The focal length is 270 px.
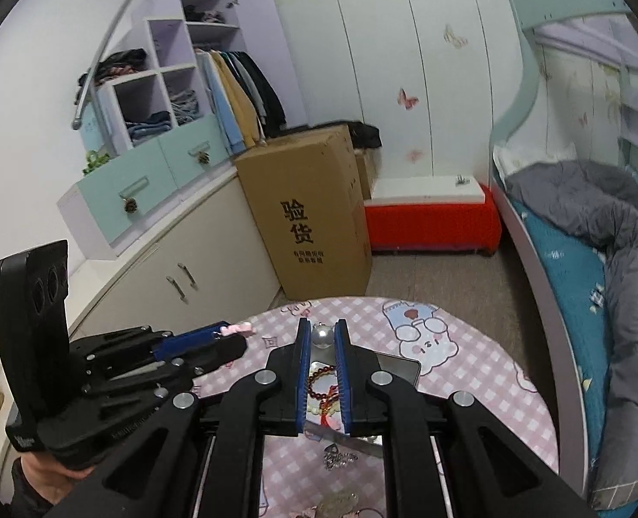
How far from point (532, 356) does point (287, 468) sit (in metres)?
1.147

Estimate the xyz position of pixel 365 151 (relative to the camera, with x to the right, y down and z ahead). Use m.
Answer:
(0.250, -0.574, 1.327)

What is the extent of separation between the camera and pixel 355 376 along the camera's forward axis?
3.09 inches

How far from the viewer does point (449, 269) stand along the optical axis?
138.1cm

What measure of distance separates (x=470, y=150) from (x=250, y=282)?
57.18 inches

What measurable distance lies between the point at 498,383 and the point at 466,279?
3.969ft

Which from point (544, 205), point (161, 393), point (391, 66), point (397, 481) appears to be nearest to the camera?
point (397, 481)

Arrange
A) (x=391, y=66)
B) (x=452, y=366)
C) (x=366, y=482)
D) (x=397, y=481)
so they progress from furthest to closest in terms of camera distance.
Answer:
(x=391, y=66) > (x=452, y=366) > (x=366, y=482) > (x=397, y=481)

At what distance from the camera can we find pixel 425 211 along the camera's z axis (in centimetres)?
129.2

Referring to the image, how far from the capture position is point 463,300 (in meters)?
1.193

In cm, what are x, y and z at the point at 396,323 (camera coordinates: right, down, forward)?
(10.8, 9.1, 35.4)

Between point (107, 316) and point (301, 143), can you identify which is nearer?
point (107, 316)

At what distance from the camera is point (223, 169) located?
115.5 cm

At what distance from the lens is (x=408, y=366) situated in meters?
0.236

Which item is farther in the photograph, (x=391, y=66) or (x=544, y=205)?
(x=391, y=66)

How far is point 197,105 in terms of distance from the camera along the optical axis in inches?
40.20

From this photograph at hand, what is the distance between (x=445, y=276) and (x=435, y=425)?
1452 mm

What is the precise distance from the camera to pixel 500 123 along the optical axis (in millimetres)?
1123

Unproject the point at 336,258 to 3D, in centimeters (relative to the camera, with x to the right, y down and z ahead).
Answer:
(8.1, -0.1, 123.1)

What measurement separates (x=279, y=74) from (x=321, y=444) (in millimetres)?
1671

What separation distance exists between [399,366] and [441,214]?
122.5 cm

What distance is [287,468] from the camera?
22.6cm
